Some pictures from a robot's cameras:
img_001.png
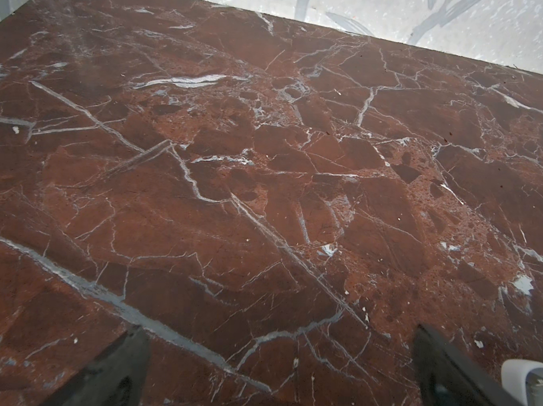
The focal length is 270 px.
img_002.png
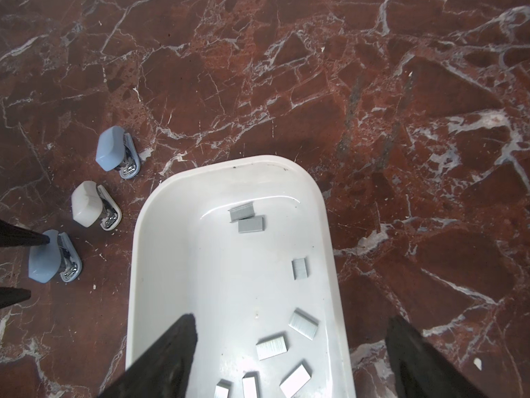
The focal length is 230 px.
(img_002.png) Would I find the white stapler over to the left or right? left
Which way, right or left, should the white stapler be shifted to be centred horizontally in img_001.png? left
